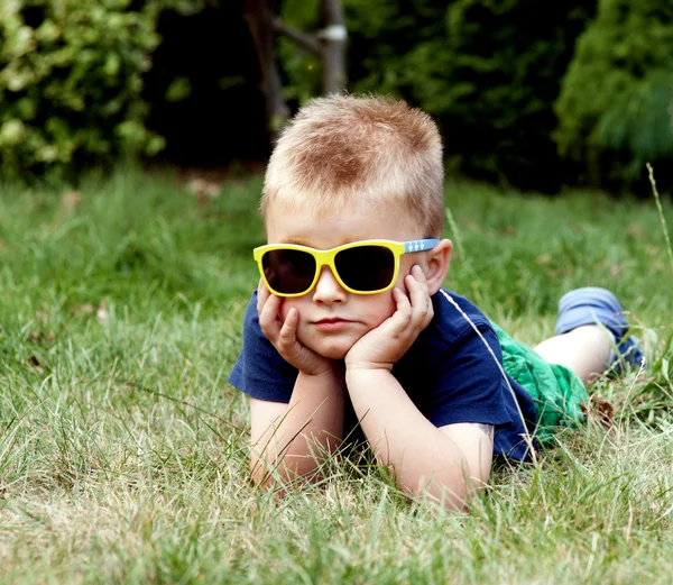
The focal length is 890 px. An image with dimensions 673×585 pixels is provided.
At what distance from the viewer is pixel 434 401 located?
2170 millimetres

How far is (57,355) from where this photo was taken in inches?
112

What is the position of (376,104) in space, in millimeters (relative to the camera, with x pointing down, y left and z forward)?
(-495, -105, 2355)

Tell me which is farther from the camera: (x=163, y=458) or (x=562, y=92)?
(x=562, y=92)

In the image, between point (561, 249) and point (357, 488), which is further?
point (561, 249)

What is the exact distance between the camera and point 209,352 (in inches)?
119

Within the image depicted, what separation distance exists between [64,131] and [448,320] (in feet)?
15.6

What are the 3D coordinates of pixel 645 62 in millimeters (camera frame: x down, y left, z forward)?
(-1766, -2373, 6844)

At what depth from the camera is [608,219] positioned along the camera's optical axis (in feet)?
20.3

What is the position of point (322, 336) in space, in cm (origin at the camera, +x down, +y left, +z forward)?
(10, 3, 209)

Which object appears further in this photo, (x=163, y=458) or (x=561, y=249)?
(x=561, y=249)

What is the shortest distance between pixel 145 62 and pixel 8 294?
3.56 m

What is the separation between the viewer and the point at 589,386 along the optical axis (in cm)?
290

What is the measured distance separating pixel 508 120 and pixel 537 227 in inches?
101

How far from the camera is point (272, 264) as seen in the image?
82.1 inches

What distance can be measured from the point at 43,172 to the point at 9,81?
0.70 meters

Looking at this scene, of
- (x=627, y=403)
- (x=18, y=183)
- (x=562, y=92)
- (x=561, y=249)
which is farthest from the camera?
(x=562, y=92)

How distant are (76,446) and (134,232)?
2.31 meters

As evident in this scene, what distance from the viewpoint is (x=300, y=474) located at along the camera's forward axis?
218 centimetres

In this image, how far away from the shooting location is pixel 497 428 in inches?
87.5

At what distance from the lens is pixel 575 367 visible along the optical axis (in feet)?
9.71

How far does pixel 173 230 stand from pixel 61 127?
6.05 ft

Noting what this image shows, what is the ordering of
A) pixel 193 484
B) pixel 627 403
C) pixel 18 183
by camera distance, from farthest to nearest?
pixel 18 183, pixel 627 403, pixel 193 484
